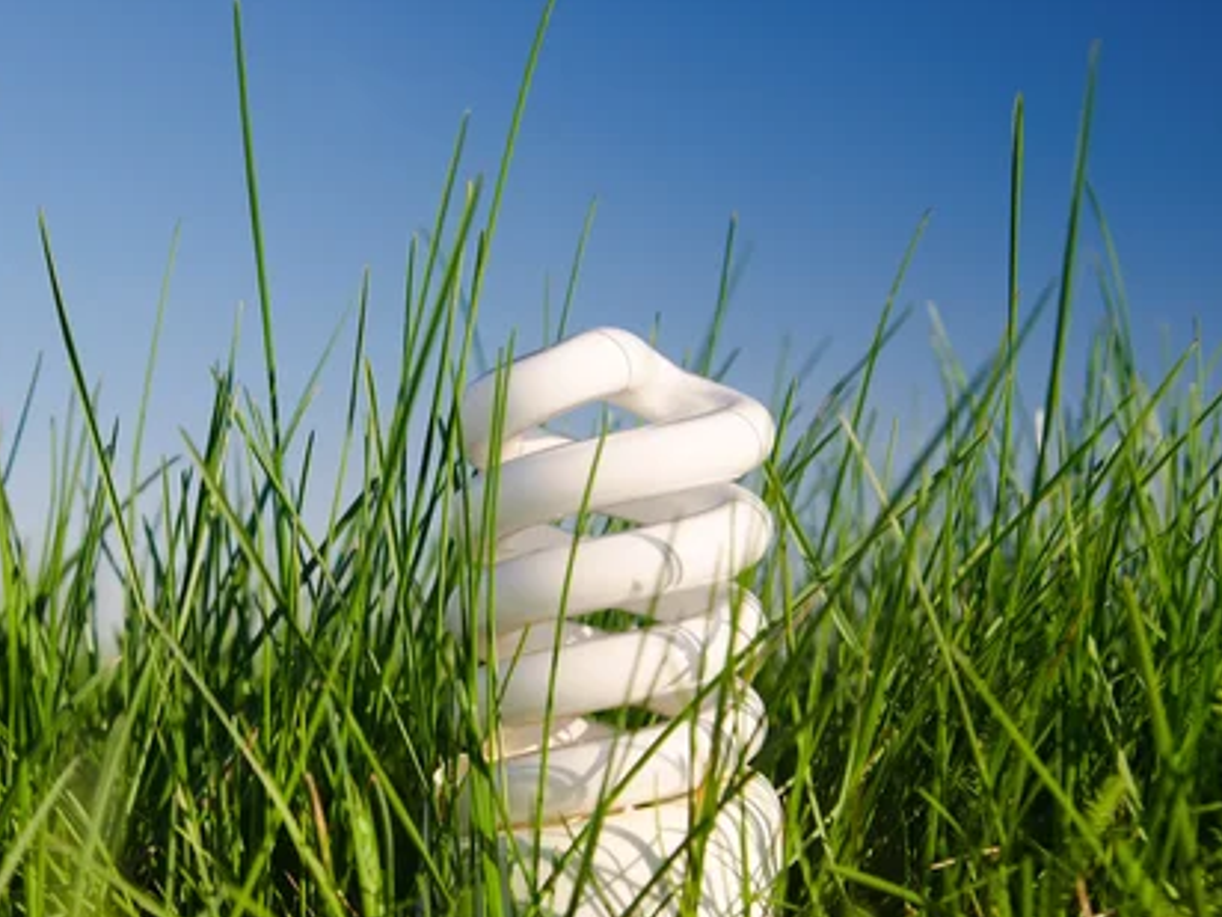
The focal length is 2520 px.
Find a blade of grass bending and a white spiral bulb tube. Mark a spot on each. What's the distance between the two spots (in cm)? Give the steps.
Blade of grass bending: pixel (1069, 286), depth: about 42.2 cm
White spiral bulb tube: pixel (654, 663), depth: about 44.7 cm
Difference across the image: about 9.3 cm
Depth difference = 44.7 - 42.2 = 2.5 cm
Distance = sqrt(difference across the image^2 + depth difference^2) = sqrt(9.3^2 + 2.5^2) = 9.6 cm
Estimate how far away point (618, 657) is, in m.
0.442
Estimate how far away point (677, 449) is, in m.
0.441
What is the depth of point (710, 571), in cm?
44.5
